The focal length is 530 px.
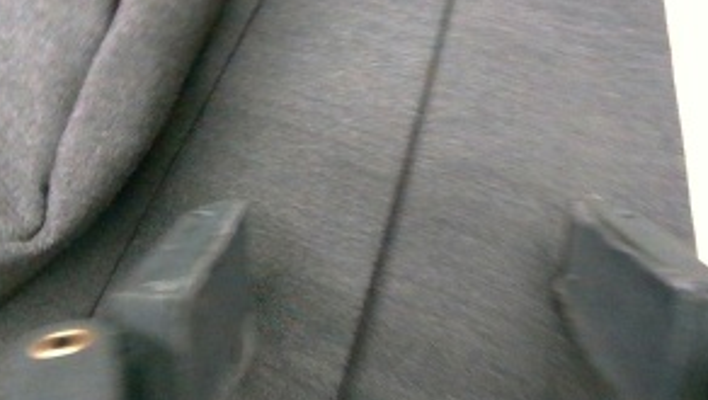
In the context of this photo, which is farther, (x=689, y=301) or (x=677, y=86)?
(x=677, y=86)

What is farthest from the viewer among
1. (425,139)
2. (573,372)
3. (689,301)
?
(425,139)

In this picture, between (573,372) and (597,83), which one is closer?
(573,372)

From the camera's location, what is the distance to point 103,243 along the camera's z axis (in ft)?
0.333

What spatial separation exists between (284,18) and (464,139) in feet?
0.184

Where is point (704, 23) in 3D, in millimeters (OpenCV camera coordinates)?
(90, -45, 133)

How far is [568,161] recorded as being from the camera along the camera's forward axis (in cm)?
10.0

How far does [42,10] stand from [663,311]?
14.4 centimetres

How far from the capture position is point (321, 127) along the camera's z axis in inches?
4.25

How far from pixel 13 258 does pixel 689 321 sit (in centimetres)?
10.6

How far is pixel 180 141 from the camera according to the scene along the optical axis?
0.367ft

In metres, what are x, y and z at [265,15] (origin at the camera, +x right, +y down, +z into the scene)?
(-0.022, -0.046, 0.130)

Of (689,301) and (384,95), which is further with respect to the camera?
(384,95)

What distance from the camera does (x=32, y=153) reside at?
0.340 ft

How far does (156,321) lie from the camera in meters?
0.064

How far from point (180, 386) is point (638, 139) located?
0.091 meters

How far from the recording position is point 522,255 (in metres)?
0.092

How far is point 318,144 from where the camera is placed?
10.6cm

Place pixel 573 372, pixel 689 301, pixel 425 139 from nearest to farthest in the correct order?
pixel 689 301, pixel 573 372, pixel 425 139

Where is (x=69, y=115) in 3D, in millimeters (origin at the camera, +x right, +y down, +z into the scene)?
(-59, -18, 109)

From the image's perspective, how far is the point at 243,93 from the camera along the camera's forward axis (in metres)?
0.116

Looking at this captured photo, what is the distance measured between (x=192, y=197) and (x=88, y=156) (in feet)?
0.069

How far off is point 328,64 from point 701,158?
0.278 feet
